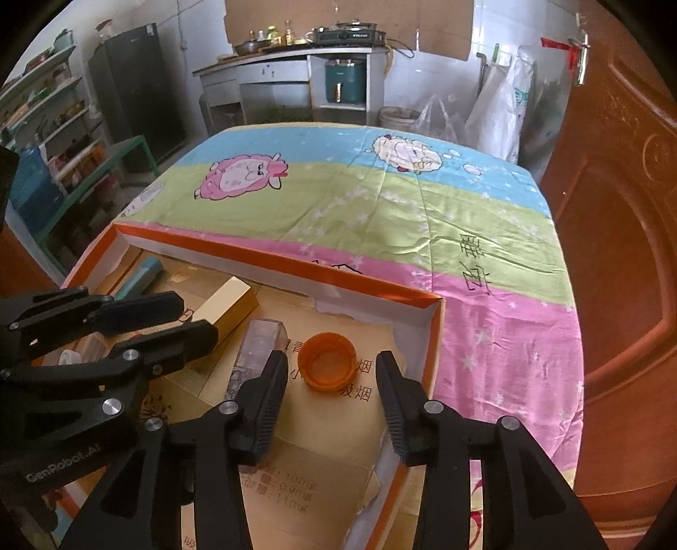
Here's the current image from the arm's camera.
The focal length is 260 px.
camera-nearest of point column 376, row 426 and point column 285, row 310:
point column 376, row 426
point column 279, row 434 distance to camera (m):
0.116
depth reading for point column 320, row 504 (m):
0.095
